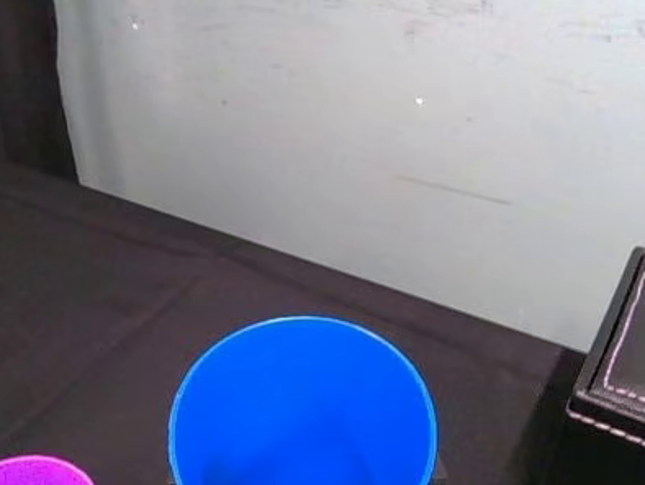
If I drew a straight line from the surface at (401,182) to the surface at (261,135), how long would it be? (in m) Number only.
0.192
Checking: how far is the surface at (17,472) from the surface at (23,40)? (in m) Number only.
0.699
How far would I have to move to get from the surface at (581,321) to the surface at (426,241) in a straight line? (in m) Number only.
0.183
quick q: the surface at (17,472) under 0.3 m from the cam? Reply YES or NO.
YES
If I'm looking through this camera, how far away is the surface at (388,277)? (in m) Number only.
0.806
